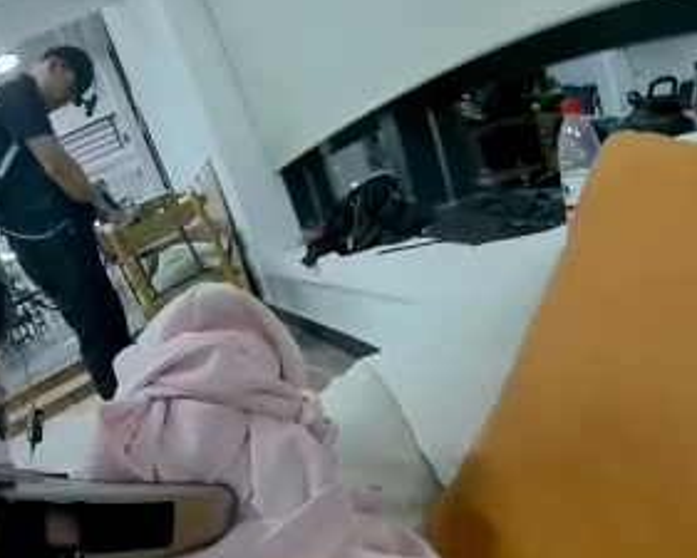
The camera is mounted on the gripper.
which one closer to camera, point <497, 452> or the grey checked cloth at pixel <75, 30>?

grey checked cloth not visible

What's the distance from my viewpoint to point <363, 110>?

106.4 cm

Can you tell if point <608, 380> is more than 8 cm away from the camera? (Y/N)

Y

